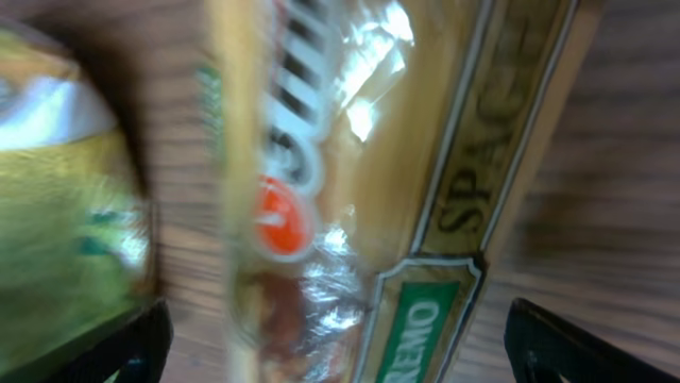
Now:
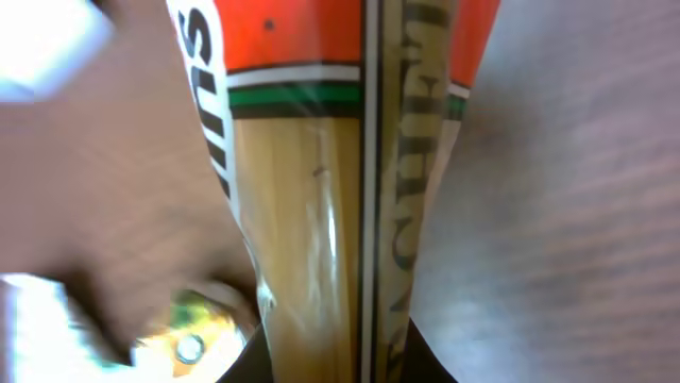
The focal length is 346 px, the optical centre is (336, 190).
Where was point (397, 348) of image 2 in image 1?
on the gripper
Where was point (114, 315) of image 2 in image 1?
out of view
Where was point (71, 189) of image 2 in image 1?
out of view
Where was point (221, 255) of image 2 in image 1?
out of view
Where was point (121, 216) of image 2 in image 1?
out of view
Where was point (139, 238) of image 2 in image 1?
out of view
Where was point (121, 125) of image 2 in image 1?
out of view
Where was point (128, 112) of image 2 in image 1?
out of view
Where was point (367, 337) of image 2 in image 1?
moved
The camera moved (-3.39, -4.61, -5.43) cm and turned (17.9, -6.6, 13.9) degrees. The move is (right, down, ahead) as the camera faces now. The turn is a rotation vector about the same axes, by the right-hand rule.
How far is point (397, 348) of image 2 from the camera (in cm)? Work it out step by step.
Same point in image 1: it moves with the camera, so can't triangulate
Estimated depth: about 6.3 cm
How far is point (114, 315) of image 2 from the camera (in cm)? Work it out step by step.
Same point in image 1: out of view, so can't triangulate
Estimated depth: about 23.0 cm
